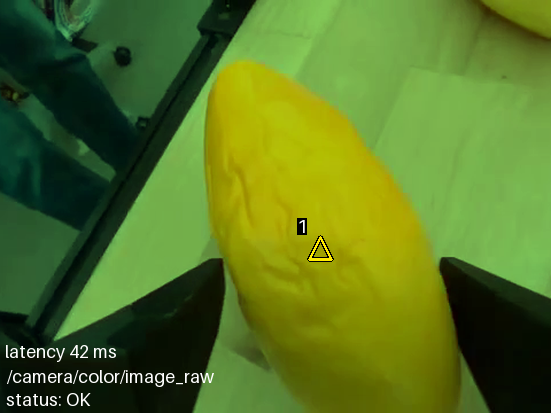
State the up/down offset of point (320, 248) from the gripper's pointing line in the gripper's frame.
Roughly 0.8 inches up.
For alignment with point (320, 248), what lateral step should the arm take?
It comes to 0.2 inches to the left.
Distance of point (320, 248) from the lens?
It's 3.0 inches away.
